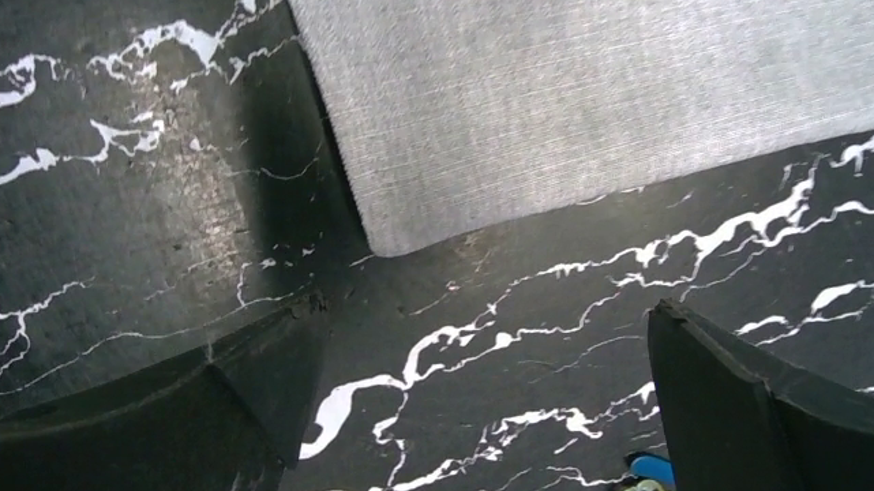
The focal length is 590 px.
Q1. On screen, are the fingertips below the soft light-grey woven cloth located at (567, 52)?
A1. Yes.

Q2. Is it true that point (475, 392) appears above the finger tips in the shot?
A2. No.

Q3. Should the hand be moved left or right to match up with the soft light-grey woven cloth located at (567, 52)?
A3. I'm going with right.

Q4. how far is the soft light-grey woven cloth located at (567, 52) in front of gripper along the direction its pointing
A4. 99 millimetres forward.

